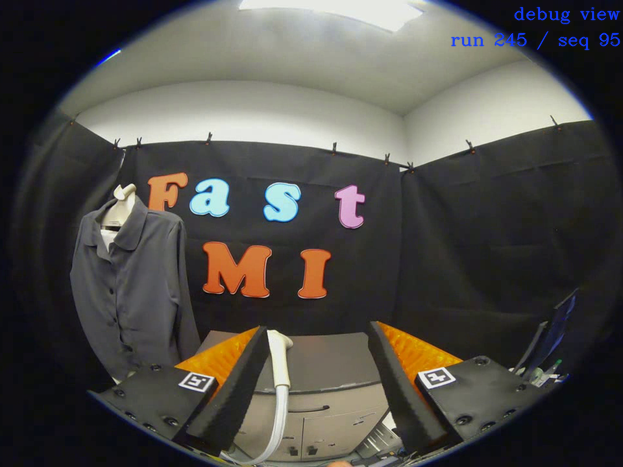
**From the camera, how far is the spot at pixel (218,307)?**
1109 mm

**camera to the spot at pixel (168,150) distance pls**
1134 mm

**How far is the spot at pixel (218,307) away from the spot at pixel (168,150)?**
1256 mm

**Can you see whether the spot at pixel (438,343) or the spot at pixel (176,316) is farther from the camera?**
the spot at pixel (438,343)

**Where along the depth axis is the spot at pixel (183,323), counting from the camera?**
477 mm

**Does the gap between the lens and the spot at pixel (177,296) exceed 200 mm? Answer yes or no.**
yes

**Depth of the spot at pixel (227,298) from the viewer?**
1125 mm

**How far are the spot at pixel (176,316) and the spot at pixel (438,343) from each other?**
1287 mm

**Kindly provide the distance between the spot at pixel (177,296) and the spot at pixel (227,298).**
716 mm

